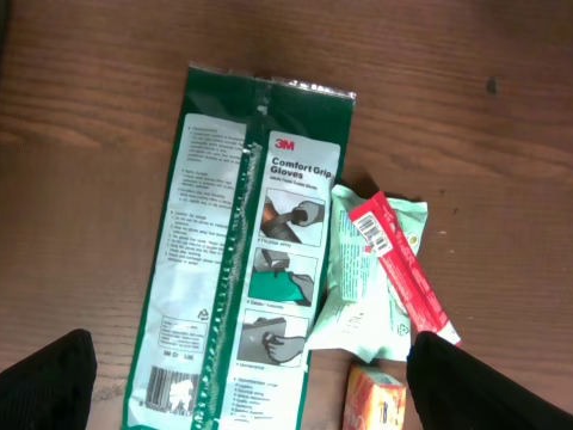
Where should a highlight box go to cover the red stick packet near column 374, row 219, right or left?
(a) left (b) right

b

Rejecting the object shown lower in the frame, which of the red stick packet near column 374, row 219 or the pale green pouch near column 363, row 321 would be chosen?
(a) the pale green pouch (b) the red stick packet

b

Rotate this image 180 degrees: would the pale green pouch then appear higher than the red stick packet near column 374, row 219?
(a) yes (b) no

a

